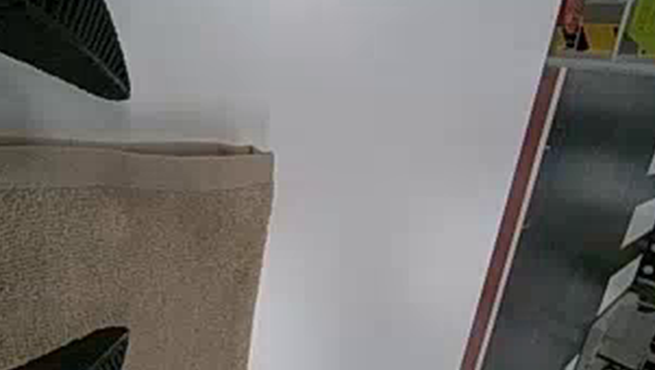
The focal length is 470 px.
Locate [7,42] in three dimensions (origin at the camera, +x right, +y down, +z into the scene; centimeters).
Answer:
(-9.2, -4.1, 13.4)

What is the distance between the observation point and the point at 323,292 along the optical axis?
342mm

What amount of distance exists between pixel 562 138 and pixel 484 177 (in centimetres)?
301.6

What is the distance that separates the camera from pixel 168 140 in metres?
0.224

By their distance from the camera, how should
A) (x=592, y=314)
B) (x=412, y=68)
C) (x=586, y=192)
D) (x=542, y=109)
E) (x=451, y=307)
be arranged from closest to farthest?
(x=412, y=68) → (x=451, y=307) → (x=542, y=109) → (x=586, y=192) → (x=592, y=314)

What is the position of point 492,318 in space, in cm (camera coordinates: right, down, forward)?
(108.8, 88.4, 308.2)

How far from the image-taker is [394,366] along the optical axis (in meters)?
0.459

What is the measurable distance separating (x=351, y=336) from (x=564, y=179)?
3.469 m

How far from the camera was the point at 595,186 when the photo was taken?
4.017 meters

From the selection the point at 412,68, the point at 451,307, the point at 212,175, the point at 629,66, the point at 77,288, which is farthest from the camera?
the point at 629,66

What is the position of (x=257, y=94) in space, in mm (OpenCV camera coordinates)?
(-37, -48, 255)

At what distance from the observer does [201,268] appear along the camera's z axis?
0.843ft

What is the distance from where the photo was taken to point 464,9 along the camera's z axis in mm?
374

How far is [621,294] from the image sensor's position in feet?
21.469

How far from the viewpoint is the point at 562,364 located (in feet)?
16.416

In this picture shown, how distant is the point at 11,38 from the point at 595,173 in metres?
4.411

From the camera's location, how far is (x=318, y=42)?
10.86 inches

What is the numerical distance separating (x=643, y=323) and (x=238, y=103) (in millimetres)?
8748

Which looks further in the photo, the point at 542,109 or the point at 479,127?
the point at 542,109

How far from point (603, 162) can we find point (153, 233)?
450.0cm

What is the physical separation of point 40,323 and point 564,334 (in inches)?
210.44

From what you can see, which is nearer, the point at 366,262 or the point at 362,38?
the point at 362,38

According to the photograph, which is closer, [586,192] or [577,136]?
[577,136]
